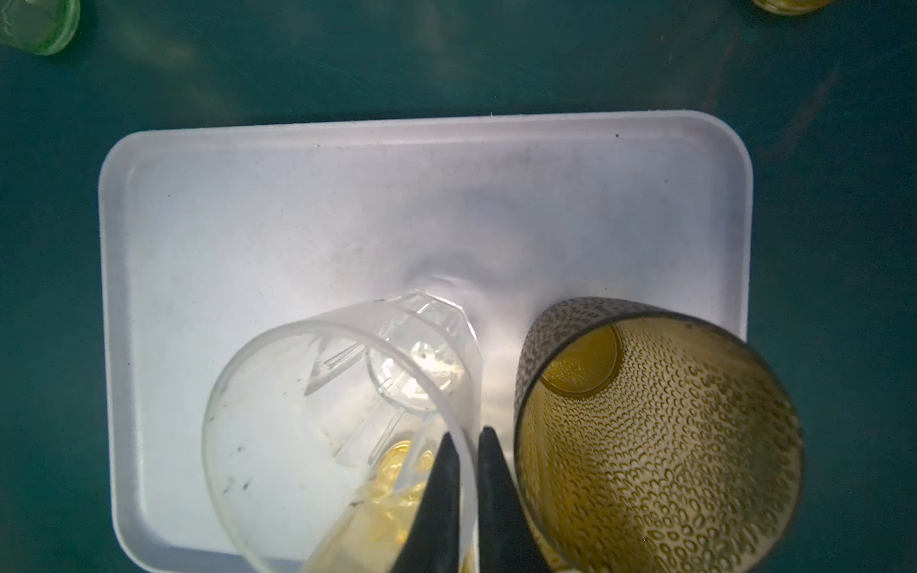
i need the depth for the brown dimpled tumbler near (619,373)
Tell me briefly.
0.178 meters.

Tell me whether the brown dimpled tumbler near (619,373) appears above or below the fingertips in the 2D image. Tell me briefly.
In the 2D image, the brown dimpled tumbler near (619,373) is above the fingertips.

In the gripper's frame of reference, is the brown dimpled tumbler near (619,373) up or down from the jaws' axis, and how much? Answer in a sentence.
You'd move 0.038 meters down.

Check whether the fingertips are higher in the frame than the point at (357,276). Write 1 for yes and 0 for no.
0.

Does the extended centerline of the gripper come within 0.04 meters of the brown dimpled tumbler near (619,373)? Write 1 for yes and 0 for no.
0

